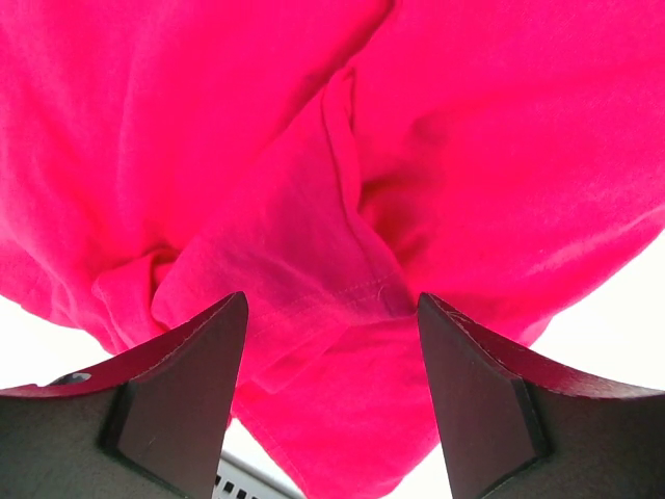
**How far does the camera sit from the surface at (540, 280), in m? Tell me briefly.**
Seen from the camera, the surface at (540, 280) lies at a depth of 0.150 meters.

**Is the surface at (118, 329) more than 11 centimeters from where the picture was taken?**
Yes.

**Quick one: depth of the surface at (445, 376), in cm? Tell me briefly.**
From where the picture was taken, the surface at (445, 376) is about 11.5 centimeters away.

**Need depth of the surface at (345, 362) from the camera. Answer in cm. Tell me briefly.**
Measured from the camera, the surface at (345, 362) is 20.5 centimeters away.

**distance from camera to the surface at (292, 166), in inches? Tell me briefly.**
The estimated depth of the surface at (292, 166) from the camera is 5.6 inches.

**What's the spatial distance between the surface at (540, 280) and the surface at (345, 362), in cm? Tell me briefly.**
Between the surface at (540, 280) and the surface at (345, 362), the distance is 10.0 centimeters.

